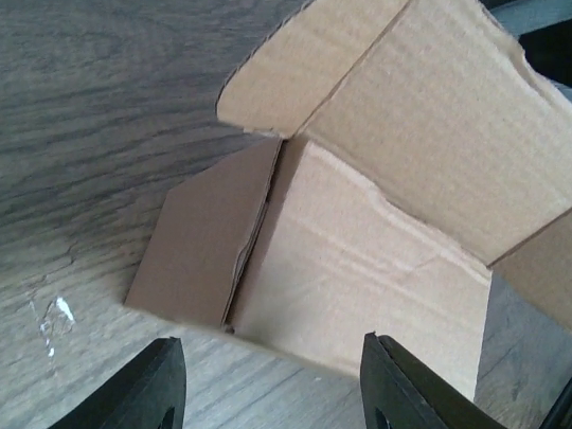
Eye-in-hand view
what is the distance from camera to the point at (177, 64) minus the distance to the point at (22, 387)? 64 mm
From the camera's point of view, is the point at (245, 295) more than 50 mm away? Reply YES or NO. YES
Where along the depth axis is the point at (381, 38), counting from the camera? 98 mm
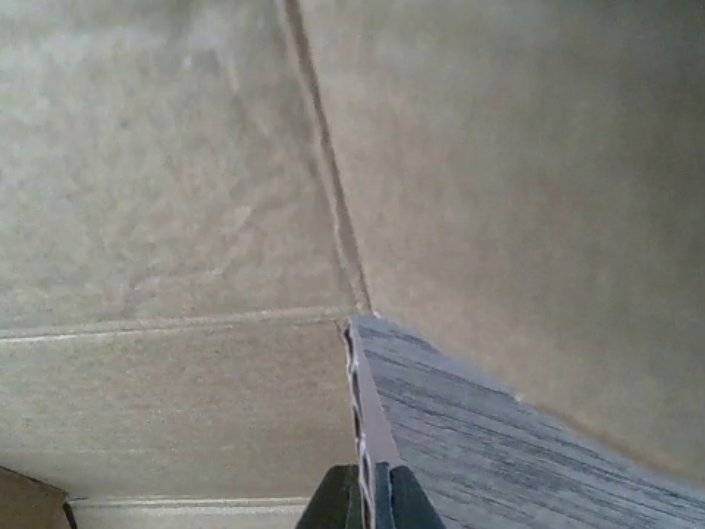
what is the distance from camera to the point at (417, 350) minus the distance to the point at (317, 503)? 136 mm
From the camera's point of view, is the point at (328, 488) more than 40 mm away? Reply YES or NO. YES
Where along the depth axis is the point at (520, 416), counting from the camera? 189 mm
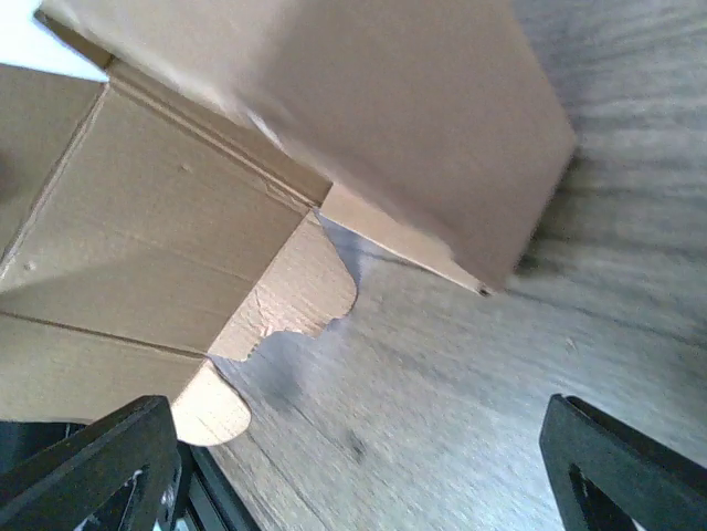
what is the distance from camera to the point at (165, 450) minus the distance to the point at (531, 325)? -55 mm
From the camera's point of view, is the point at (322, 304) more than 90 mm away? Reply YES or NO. YES
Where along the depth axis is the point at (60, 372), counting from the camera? 176 mm
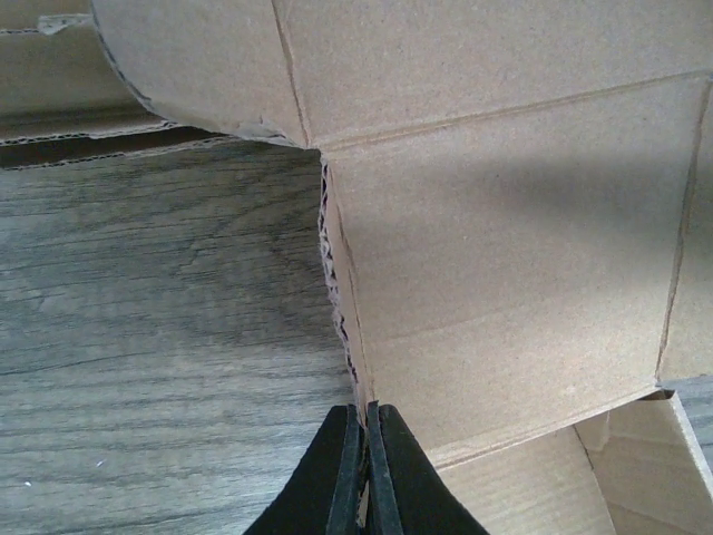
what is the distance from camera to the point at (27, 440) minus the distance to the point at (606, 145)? 55 mm
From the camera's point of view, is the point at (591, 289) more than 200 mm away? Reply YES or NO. NO
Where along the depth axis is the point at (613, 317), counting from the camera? 130 mm
